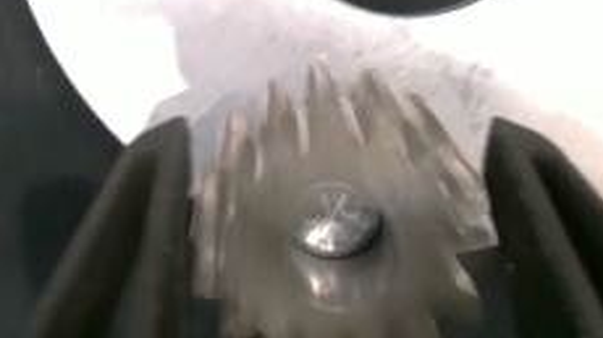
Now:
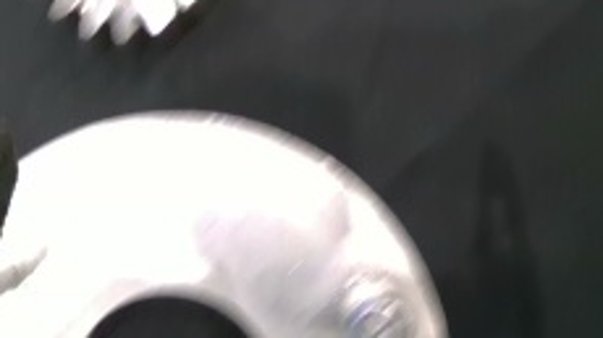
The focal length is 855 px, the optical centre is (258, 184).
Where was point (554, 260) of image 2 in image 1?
out of view
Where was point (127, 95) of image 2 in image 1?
out of view
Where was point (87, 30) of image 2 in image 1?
out of view
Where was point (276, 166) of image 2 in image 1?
out of view
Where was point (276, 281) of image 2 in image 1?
out of view
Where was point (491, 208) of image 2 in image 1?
out of view
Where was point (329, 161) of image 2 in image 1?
out of view
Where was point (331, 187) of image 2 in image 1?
out of view
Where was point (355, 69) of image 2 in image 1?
out of view
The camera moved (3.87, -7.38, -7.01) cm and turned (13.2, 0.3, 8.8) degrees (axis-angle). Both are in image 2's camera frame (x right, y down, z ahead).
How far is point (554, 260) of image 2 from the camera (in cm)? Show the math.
Match in image 1: out of view, so can't triangulate
Estimated depth ≈ 22.2 cm
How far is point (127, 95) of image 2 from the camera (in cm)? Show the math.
Match in image 1: out of view, so can't triangulate
Estimated depth ≈ 22.0 cm
